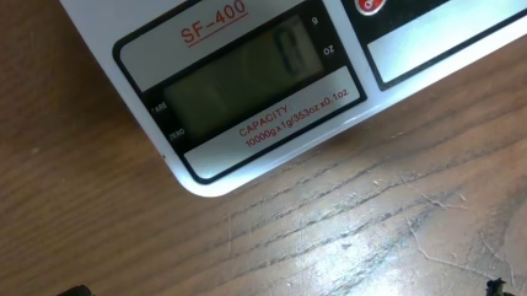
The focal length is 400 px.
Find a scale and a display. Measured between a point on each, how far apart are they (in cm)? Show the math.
Scale: at (257, 47), depth: about 13.2 cm
Display: at (226, 90), depth: about 13.6 cm
Difference across the image: about 1.7 cm
Depth difference = 13.6 - 13.2 = 0.4 cm
Distance = sqrt(difference across the image^2 + depth difference^2) = sqrt(1.7^2 + 0.4^2) = 1.7 cm
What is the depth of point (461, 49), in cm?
13.9
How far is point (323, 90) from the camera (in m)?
0.139
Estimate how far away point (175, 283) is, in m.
0.172
